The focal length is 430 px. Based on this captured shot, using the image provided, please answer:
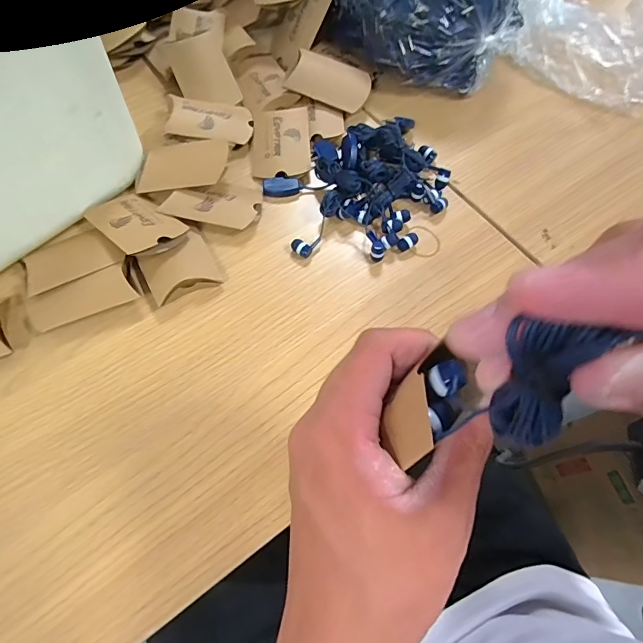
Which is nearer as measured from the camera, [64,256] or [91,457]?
[91,457]

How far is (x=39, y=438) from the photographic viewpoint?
31.2 cm

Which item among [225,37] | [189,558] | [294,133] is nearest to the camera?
[189,558]

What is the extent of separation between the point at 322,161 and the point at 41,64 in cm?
22.4

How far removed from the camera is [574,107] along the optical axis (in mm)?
484

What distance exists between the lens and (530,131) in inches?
17.97

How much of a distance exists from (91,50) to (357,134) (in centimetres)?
23.0

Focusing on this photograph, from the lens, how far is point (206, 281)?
0.359 m

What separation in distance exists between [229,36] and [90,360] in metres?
0.394

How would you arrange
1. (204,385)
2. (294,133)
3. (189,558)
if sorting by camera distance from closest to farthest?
(189,558)
(204,385)
(294,133)

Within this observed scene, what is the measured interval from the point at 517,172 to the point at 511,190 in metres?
0.026

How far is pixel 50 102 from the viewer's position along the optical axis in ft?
1.010

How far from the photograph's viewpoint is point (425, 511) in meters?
0.151

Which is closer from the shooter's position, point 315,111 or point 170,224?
point 170,224

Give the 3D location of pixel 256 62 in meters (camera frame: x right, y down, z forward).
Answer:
(-0.075, -0.298, 0.492)

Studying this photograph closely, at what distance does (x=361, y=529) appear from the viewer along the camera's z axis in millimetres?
152

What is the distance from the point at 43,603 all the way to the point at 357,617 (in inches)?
9.13

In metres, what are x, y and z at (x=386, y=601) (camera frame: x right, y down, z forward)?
(0.022, 0.097, 0.148)

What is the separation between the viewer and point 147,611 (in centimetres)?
26.5

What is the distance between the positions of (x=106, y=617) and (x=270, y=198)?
34.7 centimetres

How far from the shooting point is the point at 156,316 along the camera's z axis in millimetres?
354

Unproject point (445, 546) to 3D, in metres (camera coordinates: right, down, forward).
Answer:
(0.043, 0.079, 0.149)

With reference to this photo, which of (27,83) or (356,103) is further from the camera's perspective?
(356,103)
